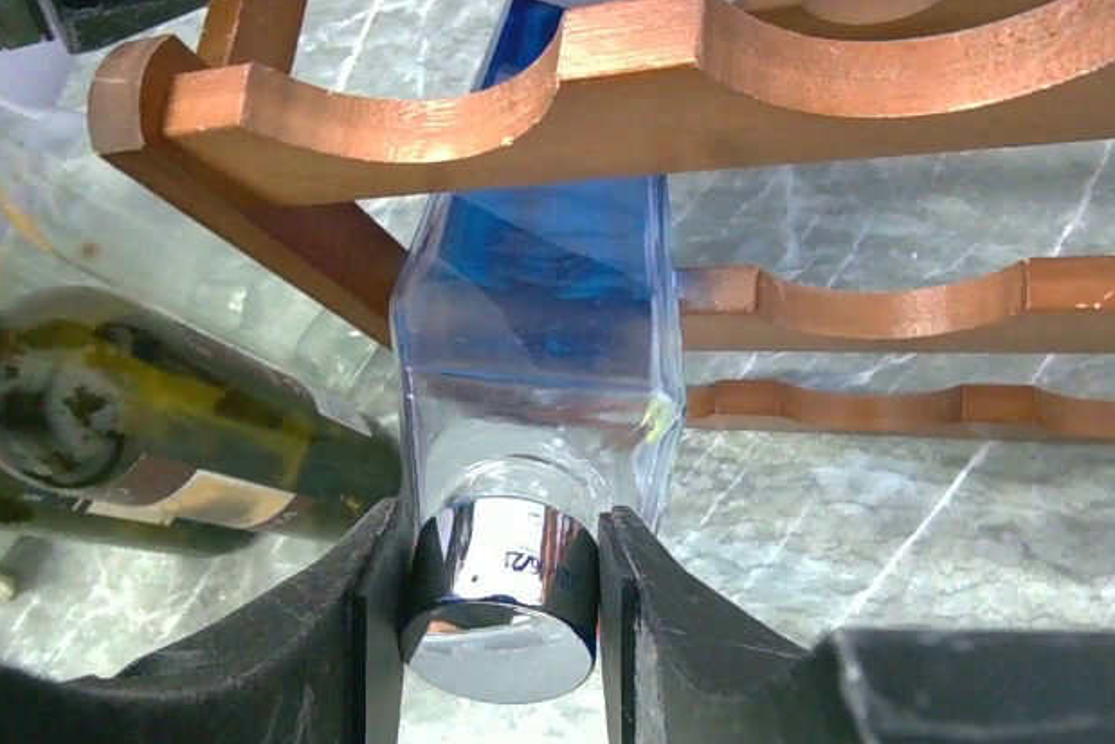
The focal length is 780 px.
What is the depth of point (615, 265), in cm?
17.5
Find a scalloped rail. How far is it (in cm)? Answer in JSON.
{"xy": [1070, 303], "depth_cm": 20.2}
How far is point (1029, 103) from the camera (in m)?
0.134
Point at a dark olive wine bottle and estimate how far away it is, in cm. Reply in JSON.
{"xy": [126, 413], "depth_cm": 26.9}
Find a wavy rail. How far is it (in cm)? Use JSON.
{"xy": [672, 87], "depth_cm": 13.6}
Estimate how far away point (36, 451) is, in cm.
25.6
